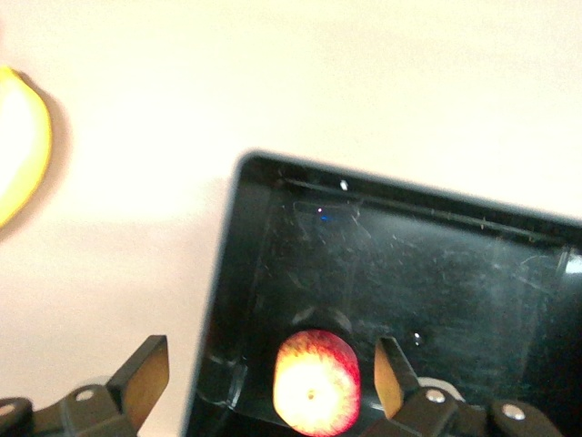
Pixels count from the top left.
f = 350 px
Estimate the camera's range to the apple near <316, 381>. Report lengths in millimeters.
The apple near <316, 381> sits about 247 millimeters away.

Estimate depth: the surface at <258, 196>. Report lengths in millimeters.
266 millimeters or so.

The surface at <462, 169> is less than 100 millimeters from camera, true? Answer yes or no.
no

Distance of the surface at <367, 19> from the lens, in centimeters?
I'd say 29.6 centimeters.

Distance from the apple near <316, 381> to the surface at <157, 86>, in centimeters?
I'd say 28.4 centimeters.

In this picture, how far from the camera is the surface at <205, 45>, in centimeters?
Depth: 31.3 centimeters.

